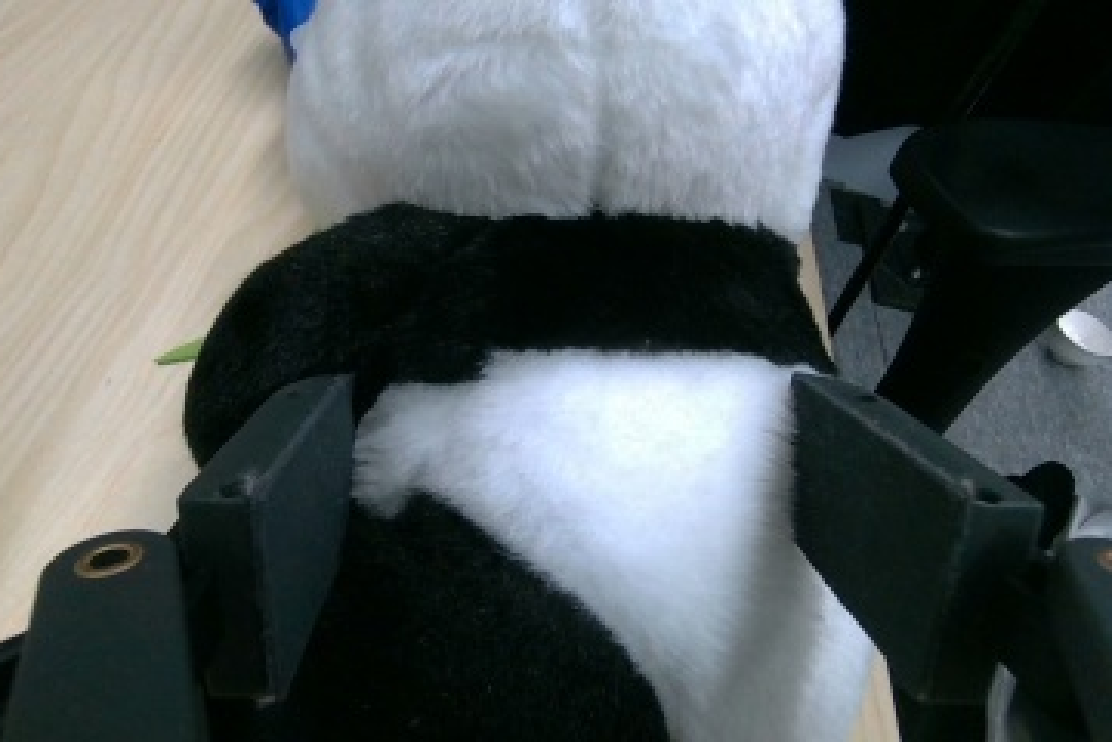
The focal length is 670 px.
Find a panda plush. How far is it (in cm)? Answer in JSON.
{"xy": [557, 149], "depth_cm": 12.7}
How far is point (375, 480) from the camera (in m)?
0.10
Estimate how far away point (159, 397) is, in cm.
23.5
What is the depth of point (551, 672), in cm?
10.3
